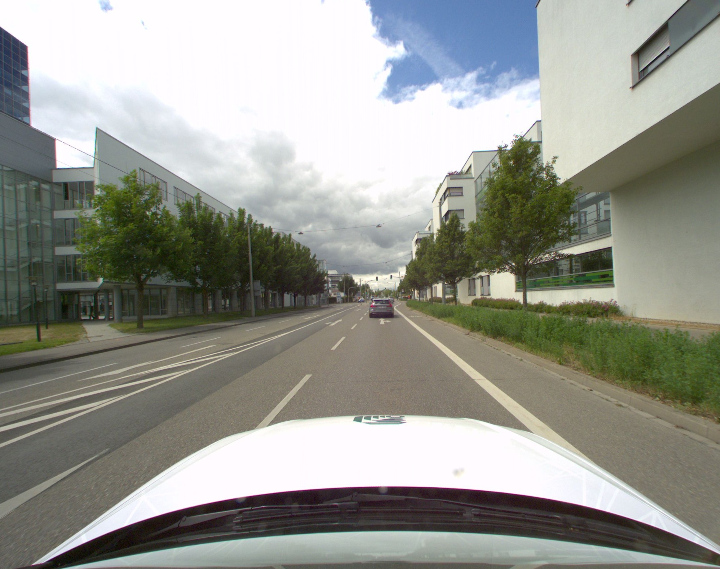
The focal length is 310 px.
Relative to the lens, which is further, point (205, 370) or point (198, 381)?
point (205, 370)

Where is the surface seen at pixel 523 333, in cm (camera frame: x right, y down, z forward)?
(435, 131, 809)

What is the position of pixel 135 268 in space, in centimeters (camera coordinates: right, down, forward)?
(-1344, -90, 1961)

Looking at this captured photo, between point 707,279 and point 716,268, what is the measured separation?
48 cm

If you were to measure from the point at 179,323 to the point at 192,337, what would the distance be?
9.71m

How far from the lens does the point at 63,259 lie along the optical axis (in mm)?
33247

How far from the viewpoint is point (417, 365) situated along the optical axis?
6711 mm

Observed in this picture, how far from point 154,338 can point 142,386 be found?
447 inches

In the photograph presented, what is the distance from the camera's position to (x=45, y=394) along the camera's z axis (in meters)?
6.20

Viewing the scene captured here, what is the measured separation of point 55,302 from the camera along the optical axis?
33244 millimetres

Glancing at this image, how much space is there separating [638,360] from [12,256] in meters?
45.6

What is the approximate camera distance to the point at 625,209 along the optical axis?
1508cm

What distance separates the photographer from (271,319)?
2832cm

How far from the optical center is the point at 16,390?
6.82m

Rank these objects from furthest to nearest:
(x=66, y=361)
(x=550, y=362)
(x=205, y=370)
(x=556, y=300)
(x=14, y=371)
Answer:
(x=556, y=300), (x=66, y=361), (x=14, y=371), (x=205, y=370), (x=550, y=362)

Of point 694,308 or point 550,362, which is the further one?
point 694,308

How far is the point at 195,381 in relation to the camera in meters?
6.23

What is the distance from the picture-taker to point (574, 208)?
1054cm

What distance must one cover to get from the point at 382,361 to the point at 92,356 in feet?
37.0

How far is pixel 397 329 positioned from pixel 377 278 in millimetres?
60488

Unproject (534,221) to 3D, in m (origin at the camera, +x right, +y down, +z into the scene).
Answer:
(6.24, -2.22, 11.00)

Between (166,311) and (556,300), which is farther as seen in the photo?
(166,311)

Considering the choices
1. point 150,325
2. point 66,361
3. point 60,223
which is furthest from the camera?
point 60,223
